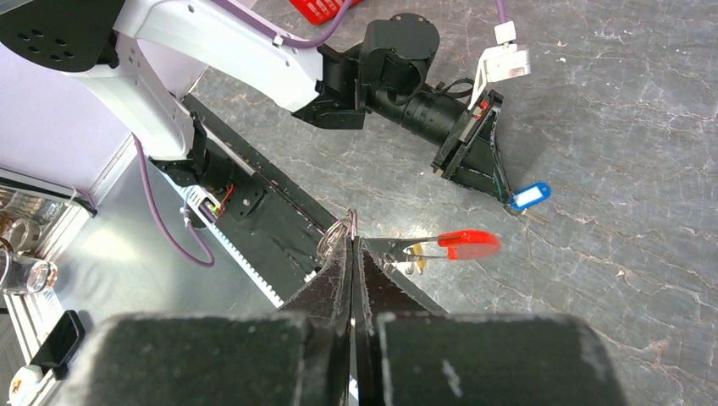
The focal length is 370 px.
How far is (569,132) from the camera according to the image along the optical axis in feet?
1.46

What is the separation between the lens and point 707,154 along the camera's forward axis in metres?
0.38

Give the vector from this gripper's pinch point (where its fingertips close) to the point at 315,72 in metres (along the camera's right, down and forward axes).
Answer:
(-0.041, -0.151, 0.219)

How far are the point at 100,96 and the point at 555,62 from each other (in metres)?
0.54

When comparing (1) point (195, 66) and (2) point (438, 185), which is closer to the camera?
(2) point (438, 185)

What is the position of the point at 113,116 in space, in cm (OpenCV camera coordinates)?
(-50.9, -18.3, 75.3)

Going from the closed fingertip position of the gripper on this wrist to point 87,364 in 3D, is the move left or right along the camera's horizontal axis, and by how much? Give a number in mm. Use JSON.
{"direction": "left", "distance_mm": 22}

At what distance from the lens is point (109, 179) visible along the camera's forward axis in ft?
2.56

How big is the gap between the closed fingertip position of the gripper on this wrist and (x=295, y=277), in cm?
40.7

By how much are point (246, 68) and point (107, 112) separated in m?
0.58

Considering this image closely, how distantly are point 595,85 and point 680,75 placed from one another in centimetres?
8.2

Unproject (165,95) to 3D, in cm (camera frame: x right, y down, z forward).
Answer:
(-22.9, -13.0, 43.1)

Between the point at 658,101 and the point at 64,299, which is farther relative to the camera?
the point at 64,299

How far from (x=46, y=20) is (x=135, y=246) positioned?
0.52 metres

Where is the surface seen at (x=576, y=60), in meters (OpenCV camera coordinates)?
(0.282, -0.185, 0.466)

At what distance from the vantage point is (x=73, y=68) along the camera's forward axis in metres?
0.30

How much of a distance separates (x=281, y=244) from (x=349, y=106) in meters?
0.26

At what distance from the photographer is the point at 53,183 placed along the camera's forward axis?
73.7 centimetres

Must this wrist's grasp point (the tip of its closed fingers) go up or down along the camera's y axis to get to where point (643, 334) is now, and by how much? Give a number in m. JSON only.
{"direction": "down", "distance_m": 0.114}

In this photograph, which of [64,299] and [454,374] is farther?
[64,299]

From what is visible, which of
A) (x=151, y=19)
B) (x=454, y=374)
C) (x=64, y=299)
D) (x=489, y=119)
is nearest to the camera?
(x=454, y=374)

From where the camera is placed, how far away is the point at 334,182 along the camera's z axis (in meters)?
0.56

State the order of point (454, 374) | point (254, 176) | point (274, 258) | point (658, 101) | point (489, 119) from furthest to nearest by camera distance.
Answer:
1. point (254, 176)
2. point (274, 258)
3. point (658, 101)
4. point (489, 119)
5. point (454, 374)

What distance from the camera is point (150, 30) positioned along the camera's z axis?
0.29 metres

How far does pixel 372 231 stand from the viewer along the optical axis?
0.51m

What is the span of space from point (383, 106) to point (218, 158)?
0.32 meters

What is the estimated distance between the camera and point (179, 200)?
0.68 meters
